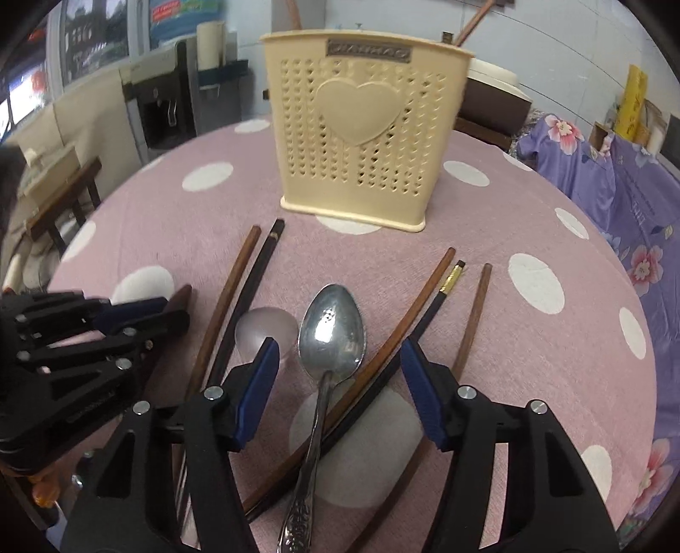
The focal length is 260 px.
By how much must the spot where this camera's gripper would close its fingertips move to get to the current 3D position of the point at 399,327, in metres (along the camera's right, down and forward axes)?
(0.035, -0.005, 0.025)

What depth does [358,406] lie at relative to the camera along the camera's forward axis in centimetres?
12.3

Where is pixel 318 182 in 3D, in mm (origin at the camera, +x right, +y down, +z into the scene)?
(-18, -76, 206)

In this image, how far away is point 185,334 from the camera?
143 mm

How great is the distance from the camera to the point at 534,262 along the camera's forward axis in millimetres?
204

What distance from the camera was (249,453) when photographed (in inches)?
4.11

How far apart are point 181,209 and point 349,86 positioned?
20.6 centimetres

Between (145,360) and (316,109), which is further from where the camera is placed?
(316,109)

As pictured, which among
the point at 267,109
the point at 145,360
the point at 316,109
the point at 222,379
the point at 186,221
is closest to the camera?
the point at 145,360

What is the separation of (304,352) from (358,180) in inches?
5.35

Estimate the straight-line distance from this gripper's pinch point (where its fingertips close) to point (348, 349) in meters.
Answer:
0.004

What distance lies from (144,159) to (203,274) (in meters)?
1.062

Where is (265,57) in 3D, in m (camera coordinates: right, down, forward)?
(-0.051, -0.150, 0.128)

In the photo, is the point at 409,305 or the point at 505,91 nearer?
the point at 409,305

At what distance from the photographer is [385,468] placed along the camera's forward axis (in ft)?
0.338

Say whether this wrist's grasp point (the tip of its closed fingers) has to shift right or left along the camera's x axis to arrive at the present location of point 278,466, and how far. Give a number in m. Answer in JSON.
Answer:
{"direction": "left", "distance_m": 0.031}

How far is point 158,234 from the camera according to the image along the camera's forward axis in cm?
20.8

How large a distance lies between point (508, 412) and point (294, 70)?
215mm

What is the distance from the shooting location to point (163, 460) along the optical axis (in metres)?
0.050

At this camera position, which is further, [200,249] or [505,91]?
[505,91]

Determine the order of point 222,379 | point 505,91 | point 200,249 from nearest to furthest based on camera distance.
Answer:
point 222,379, point 200,249, point 505,91

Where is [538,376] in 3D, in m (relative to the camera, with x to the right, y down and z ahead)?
(0.137, 0.070, 0.131)

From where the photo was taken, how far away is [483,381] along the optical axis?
133 mm

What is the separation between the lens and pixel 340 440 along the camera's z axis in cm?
11.3

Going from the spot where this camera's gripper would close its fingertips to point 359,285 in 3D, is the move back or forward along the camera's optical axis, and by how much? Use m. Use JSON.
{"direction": "forward", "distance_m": 0.049}

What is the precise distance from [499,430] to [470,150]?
0.456m
